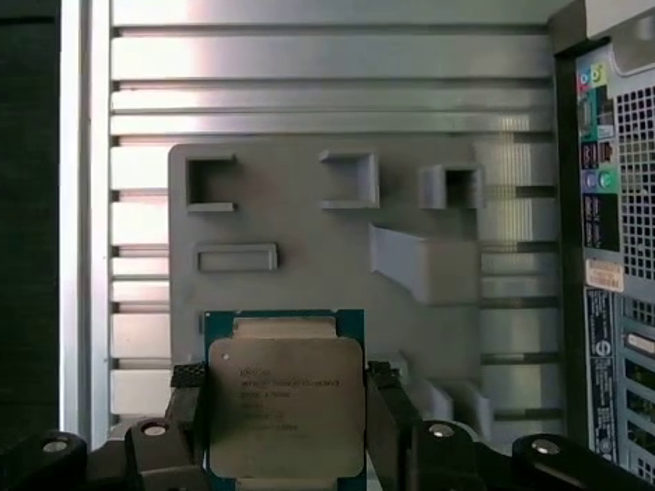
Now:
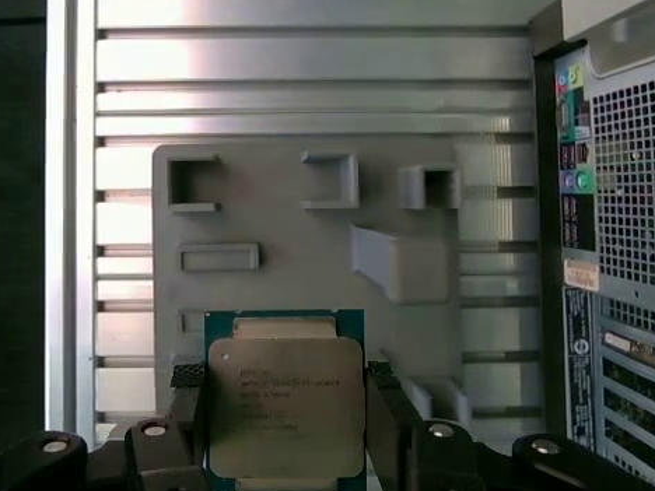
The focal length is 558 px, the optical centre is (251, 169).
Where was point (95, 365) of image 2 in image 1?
[111, 367]
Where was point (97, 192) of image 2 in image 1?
[112, 192]
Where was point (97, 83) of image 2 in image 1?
[112, 81]
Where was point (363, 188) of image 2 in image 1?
[382, 187]
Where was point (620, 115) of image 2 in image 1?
[646, 113]
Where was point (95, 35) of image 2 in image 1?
[110, 33]
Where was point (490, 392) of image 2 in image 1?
[509, 394]
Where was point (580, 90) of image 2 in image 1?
[603, 88]
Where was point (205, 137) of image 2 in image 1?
[221, 136]
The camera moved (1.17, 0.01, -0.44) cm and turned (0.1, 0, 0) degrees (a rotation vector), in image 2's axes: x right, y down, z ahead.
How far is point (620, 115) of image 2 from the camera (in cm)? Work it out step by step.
Same point in image 1: (646, 113)
Lens distortion: small
Without the rotation = (646, 113) rotated by (-0.1, 0, 0) degrees = (646, 114)
Shift in x = 646 - 620 = 26 px
Pixels from centre = 646 - 251 = 395 px
Depth = (focal length * move right - pixels from centre * move ahead) / shift = (558 * 1.17 - 395 * (-0.44)) / 26 = (652.86 - (-173.8)) / 26 = 826.66 / 26 = 31.8 cm
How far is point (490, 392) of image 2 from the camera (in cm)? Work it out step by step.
Same point in image 1: (509, 394)
Lens distortion: small
Without the rotation = (509, 394) rotated by (-0.1, 0, 0) degrees = (509, 395)
Shift in x = 509 - 490 = 19 px
Pixels from centre = 509 - 251 = 258 px
Depth = (focal length * move right - pixels from centre * move ahead) / shift = (558 * 1.17 - 258 * (-0.44)) / 19 = (652.86 - (-113.52)) / 19 = 766.38 / 19 = 40.3 cm
